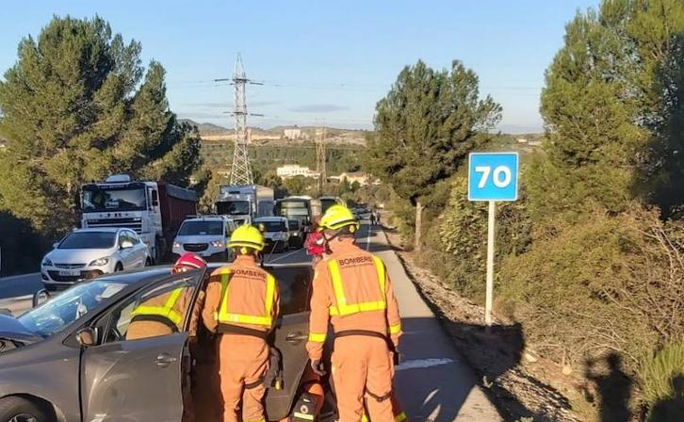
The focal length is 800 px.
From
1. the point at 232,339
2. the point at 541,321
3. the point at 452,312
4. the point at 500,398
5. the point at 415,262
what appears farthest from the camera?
the point at 415,262

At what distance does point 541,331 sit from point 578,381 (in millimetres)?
1115

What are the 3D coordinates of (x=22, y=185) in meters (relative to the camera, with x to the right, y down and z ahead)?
(-14.54, -1.19, 36.41)

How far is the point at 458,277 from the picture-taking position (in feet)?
87.9

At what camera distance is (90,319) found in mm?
5916

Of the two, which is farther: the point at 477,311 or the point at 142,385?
the point at 477,311

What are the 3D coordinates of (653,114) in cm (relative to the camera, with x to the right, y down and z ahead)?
(779, -242, 1988)

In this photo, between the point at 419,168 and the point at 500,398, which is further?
the point at 419,168

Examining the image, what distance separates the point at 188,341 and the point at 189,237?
20328 millimetres

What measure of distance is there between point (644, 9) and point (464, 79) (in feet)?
67.1

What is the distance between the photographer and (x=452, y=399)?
8.84m

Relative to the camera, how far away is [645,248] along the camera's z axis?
39.4 feet

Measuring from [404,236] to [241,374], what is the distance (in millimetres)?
42886

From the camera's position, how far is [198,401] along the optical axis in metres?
6.05

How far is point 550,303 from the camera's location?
44.2 feet

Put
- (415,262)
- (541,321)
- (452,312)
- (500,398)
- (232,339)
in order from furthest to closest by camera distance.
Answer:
(415,262) > (452,312) > (541,321) > (500,398) > (232,339)

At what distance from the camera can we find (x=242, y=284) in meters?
5.78

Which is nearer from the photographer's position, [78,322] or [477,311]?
[78,322]

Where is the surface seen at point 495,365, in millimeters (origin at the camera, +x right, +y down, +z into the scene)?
(2428, 2452, 12746)

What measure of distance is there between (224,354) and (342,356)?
2.88ft

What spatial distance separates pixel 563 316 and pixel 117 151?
30.7 metres

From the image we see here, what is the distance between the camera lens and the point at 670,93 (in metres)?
18.8

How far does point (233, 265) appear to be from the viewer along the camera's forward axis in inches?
236
